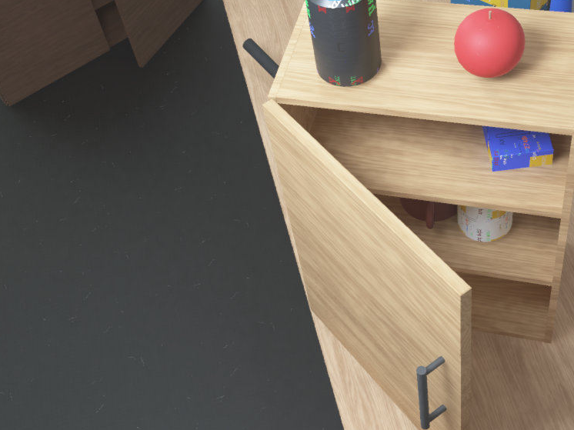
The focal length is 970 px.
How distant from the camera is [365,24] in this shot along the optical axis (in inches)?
40.45

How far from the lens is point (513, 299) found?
140.9 centimetres

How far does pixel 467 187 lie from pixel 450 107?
0.15 meters

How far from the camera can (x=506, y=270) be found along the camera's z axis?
1268 mm

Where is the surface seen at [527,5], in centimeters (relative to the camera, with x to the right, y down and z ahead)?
(39.3, -34.3, 158.7)

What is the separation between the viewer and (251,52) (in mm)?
1716

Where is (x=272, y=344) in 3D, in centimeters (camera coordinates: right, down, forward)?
(-3.5, 31.8, 239.3)

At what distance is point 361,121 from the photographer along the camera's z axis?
4.142 ft

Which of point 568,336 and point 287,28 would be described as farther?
point 287,28

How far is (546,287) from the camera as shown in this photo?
1414 mm

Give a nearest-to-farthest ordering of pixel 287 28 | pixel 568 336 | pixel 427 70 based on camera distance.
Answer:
pixel 427 70, pixel 568 336, pixel 287 28

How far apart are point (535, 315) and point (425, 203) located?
263 millimetres

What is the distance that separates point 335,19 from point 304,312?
1492 mm

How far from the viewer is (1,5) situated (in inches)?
110.00

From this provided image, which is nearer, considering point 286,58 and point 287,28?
point 286,58

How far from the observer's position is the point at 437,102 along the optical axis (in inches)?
41.91

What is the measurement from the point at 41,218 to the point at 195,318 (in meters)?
0.59

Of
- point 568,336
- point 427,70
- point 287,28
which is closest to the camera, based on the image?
point 427,70

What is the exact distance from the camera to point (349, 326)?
1.32m

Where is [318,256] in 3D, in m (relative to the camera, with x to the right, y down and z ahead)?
(0.041, 0.054, 1.255)

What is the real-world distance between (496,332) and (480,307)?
4.5cm

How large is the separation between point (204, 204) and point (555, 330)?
4.781 ft
